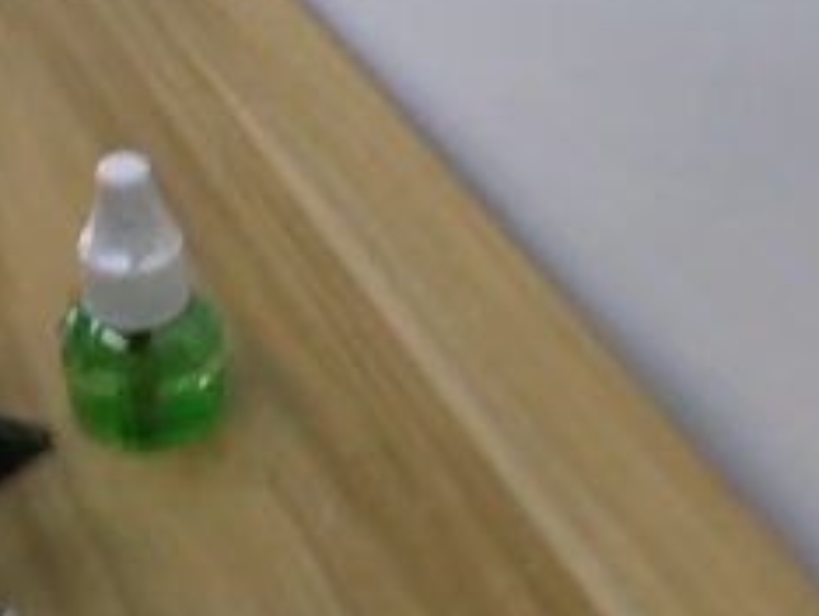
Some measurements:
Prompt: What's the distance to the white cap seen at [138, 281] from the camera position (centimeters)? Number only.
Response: 33.9

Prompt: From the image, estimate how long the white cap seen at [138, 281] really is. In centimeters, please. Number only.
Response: 4.4

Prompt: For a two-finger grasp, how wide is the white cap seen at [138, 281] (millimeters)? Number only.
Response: 24

